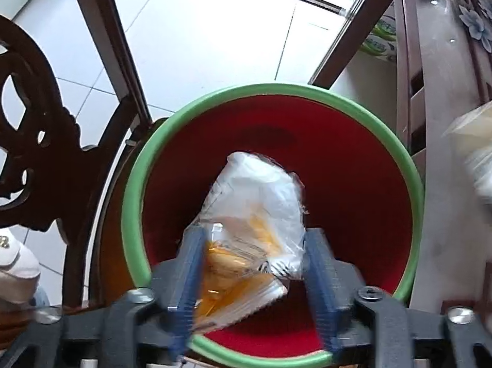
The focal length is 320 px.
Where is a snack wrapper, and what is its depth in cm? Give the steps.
Location: (251, 212)
Endpoints: (208, 242), (302, 241)
Apparent size = sqrt((302 - 208)^2 + (242 - 241)^2) = 94 px
True size: about 3.4 cm
Distance = focal length * true size / apparent size = 320 * 3.4 / 94 = 11.6 cm
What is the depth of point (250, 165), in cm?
11.6
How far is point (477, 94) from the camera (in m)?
0.220
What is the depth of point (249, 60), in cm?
110.7
